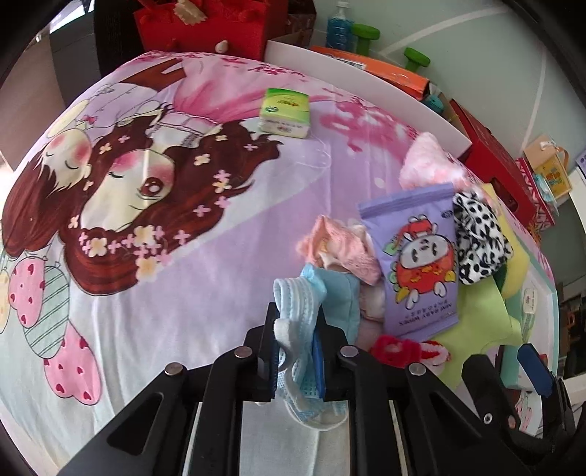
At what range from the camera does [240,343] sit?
0.12 m

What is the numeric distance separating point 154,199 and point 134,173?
0.04m

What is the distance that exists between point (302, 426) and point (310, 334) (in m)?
0.07

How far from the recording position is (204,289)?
0.414 feet

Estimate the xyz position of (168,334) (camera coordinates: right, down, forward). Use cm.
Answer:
(-7.2, 4.8, 11.1)

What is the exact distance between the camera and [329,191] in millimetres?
179

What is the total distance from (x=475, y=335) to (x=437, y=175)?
13.9 cm

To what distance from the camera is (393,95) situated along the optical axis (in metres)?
0.28

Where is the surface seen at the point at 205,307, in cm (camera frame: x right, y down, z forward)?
(-5.0, 3.2, 12.2)

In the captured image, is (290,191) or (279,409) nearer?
(279,409)

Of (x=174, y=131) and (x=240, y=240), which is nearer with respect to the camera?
(x=240, y=240)

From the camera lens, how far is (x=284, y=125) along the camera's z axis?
18.7cm

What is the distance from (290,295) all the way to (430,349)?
0.334 feet

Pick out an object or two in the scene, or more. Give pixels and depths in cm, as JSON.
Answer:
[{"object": "pink cloth", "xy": [341, 249], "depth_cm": 13.4}, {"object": "leopard scrunchie", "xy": [476, 238], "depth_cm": 10.0}, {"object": "purple wipes pack", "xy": [421, 264], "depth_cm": 11.3}, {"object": "light blue face mask", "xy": [330, 300], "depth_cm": 11.6}]

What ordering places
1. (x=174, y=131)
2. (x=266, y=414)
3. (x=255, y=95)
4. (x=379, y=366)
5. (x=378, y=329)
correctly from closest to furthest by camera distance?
(x=379, y=366), (x=266, y=414), (x=378, y=329), (x=174, y=131), (x=255, y=95)

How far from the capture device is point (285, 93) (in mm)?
197

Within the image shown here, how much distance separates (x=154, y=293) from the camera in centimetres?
11.7

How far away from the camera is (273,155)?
0.18m
